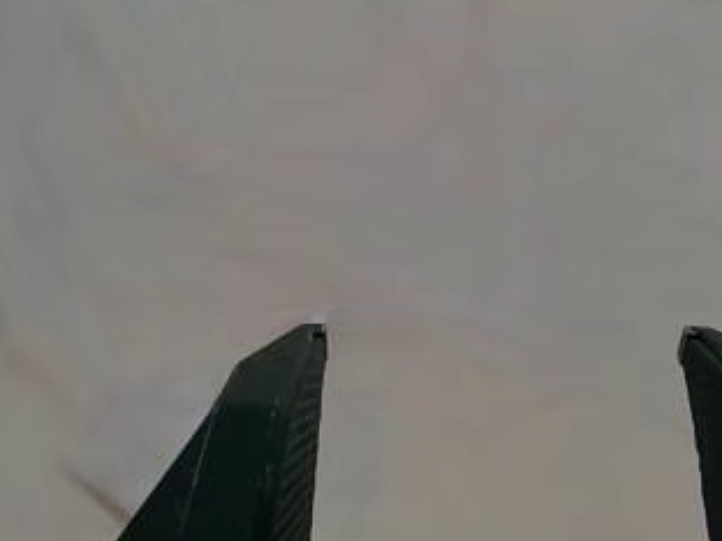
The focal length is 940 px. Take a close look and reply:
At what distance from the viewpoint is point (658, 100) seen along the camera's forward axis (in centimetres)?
54.4

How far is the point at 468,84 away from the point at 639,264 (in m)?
0.16

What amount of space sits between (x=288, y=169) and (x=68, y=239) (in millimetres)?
119

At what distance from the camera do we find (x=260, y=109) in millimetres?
543

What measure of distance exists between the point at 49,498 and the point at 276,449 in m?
0.35

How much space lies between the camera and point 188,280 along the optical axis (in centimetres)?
46.9

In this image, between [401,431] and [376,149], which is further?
[376,149]

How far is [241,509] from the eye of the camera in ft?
0.25

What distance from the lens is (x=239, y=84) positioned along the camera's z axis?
555 mm

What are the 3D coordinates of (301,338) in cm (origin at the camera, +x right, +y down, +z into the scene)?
(-0.6, 0.7, 10.2)

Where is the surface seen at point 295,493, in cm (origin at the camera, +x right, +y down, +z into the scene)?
(-0.6, 2.0, 8.7)

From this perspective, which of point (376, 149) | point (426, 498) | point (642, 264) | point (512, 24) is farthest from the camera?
point (512, 24)

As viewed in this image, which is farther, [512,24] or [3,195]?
[512,24]

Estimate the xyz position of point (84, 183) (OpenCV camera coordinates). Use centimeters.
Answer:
(-14.7, -4.7, 50.9)

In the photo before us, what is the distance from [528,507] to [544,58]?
0.29 m

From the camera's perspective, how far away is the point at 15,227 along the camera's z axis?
19.37 inches

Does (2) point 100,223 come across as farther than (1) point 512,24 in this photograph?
No

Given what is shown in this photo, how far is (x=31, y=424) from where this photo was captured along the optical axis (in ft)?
1.38

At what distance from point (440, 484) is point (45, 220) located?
0.808 ft

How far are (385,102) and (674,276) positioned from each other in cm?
19.3

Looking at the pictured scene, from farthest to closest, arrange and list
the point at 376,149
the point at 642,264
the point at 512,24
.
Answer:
the point at 512,24 → the point at 376,149 → the point at 642,264

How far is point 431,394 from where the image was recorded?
16.88 inches

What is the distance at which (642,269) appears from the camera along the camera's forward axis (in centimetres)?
46.9
